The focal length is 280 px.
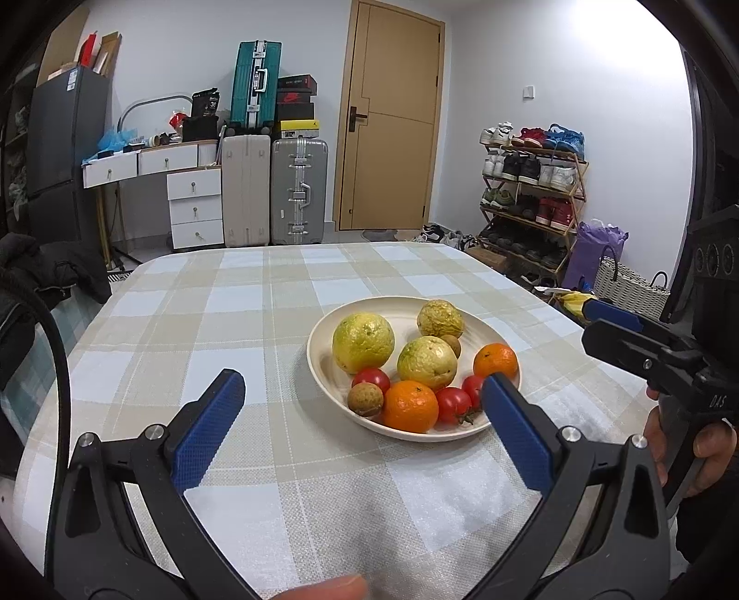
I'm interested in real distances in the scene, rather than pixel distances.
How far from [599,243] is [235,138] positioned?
87.39 inches

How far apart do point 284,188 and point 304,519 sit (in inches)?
74.25

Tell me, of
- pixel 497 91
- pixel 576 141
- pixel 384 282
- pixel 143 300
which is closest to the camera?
pixel 143 300

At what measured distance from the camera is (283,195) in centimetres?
178.0

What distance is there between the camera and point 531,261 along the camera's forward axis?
5.329 feet

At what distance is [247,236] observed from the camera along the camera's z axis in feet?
5.83

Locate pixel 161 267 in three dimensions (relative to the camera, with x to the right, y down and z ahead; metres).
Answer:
(-0.414, -0.047, 0.478)

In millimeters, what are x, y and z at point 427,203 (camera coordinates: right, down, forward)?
(680, -921, 2867)

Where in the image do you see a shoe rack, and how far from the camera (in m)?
(532,183), 1.537 m

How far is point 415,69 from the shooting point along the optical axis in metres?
2.16

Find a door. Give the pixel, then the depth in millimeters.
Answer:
(393, 115), 2327 millimeters

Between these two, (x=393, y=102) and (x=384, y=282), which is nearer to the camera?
(x=384, y=282)

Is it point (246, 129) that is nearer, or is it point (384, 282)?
point (384, 282)

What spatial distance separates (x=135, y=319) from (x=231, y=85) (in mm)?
2092

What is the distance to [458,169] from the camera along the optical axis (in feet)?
8.28

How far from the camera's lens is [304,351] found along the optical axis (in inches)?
12.34

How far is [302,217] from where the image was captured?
187.3 centimetres

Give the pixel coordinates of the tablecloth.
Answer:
(257,323)

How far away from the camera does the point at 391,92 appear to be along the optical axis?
2.21 m

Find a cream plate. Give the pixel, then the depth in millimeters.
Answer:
[324,365], 281 millimeters

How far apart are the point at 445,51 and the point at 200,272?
10.827ft
